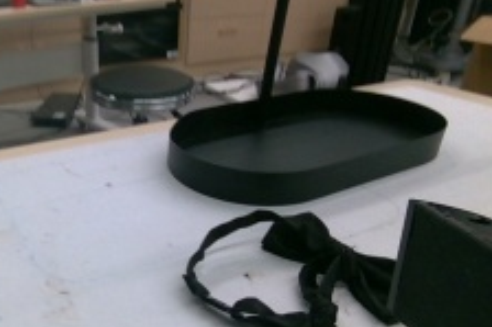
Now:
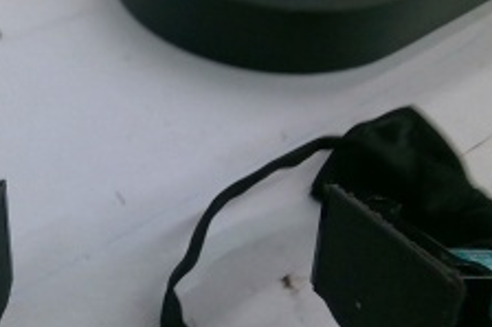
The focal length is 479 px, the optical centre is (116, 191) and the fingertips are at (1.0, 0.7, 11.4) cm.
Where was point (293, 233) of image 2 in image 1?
[252, 260]
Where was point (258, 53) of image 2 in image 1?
[242, 195]
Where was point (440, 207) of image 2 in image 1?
[314, 245]
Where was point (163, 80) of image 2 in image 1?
[193, 205]
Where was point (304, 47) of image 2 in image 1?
[263, 190]
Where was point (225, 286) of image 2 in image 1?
[217, 274]
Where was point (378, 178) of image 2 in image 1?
[290, 235]
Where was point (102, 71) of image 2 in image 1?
[161, 200]
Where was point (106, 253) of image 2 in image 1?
[162, 261]
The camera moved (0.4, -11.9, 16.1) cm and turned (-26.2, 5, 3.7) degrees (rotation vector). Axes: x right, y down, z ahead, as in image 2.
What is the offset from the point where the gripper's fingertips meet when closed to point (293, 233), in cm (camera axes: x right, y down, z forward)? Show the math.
Same point in image 1: (252, 260)
Lens distortion: small
Without the rotation = (252, 260) rotated by (26.2, -5, -3.7) degrees = (209, 28)
Parallax in y = 28 - 233 = -205 px
Pixels from centre = 28 - 191 = -163 px
Depth = (focal length * move down - pixels from centre * move ahead) / parallax = (479 * (-11.9) - (-163) * 16.1) / (-205) = (-5700.1 - (-2624.3)) / (-205) = -3075.8 / (-205) = 15.0 cm
Right of the camera = (x - centre x) * depth / focal length = (293 - 116) * 15.0 / 479 = 5.5 cm
Down from the camera = (y - centre y) * depth / focal length = (233 - 191) * 15.0 / 479 = 1.3 cm
From the fingertips = (right, down, depth) - fingertips = (5.5, 1.3, 15.0) - (1.0, 0.7, 11.4) = (4.5, 0.6, 3.6) cm
Between the fingers? no
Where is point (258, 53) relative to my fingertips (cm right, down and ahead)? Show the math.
Same point in image 1: (242, 195)
Lens distortion: small
Without the rotation = (242, 195) rotated by (26.2, -5, -3.7) degrees = (201, -45)
Parallax in y = -45 - 53 = -98 px
Pixels from centre = -45 - 191 = -236 px
Depth = (focal length * move down - pixels from centre * move ahead) / parallax = (479 * (-11.9) - (-236) * 16.1) / (-98) = (-5700.1 - (-3799.6)) / (-98) = -1900.5 / (-98) = 19.4 cm
Right of the camera = (x - centre x) * depth / focal length = (258 - 116) * 19.4 / 479 = 5.8 cm
Down from the camera = (y - centre y) * depth / focal length = (53 - 191) * 19.4 / 479 = -5.6 cm
From the fingertips = (right, down, depth) - fingertips = (5.8, -5.6, 19.4) - (1.0, 0.7, 11.4) = (4.8, -6.3, 8.0) cm
Between the fingers? no
